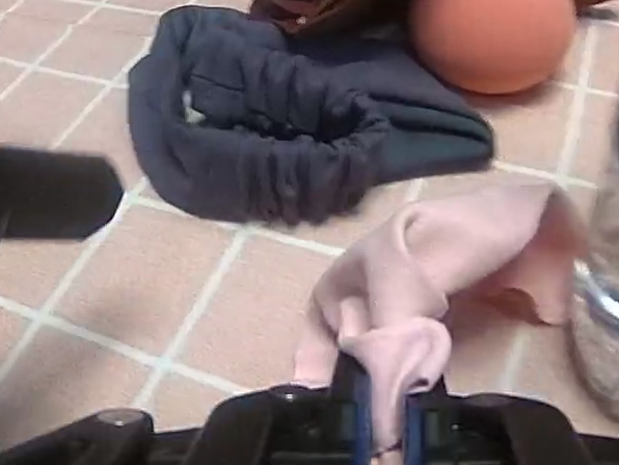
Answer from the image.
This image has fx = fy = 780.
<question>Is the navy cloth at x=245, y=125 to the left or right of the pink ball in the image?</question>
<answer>Left</answer>
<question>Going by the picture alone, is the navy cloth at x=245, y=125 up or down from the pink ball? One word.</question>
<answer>Down</answer>
